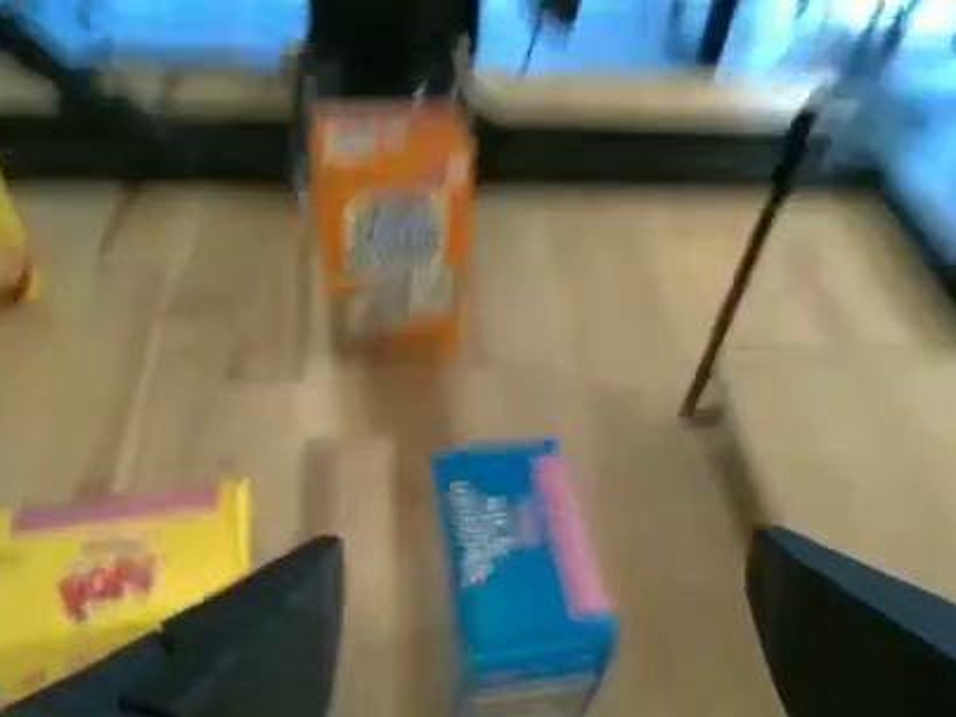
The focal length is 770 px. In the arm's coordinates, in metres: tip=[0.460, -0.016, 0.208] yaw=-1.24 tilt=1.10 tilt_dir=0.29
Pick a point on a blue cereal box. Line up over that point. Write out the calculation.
Blue cereal box: at (533, 623)
Spot straight below the gripper: below the picture
Gap right in the picture: about 0.009 m
Gap up in the picture: about 0.039 m
Picture right, in the arm's axes = (cos(yaw), sin(yaw)) = (cos(-1.24), sin(-1.24)) = (0.325, -0.946)
Picture up, in the arm's axes = (-sin(yaw), cos(yaw)) = (0.946, 0.325)
Move = gap right * picture right + gap up * picture up = 0.009 * (0.325, -0.946) + 0.039 * (0.946, 0.325) = (0.040, 0.004) m
Goal = tip + move = (0.460, -0.016) + (0.040, 0.004) = (0.500, -0.012) m
Length of the move = sqrt(0.040^2 + 0.004^2) = 0.040 m
Lined up before the move (within 0.02 m)? 0.040 >= 0.02, so no
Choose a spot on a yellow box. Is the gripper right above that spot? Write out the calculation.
Yellow box: at (98, 566)
Spot straight below the gripper: below the picture
Gap right in the picture: about -0.106 m
Gap up in the picture: about 0.049 m
Picture right, in the arm's axes = (cos(yaw), sin(yaw)) = (cos(-1.24), sin(-1.24)) = (0.325, -0.946)
Picture up, in the arm's axes = (-sin(yaw), cos(yaw)) = (0.946, 0.325)
Move = gap right * picture right + gap up * picture up = -0.106 * (0.325, -0.946) + 0.049 * (0.946, 0.325) = (0.012, 0.116) m
Goal = tip + move = (0.460, -0.016) + (0.012, 0.116) = (0.472, 0.100) m
Length of the move = sqrt(0.012^2 + 0.116^2) = 0.117 m
Lined up (within 0.02 m)? 0.117 >= 0.02, so no
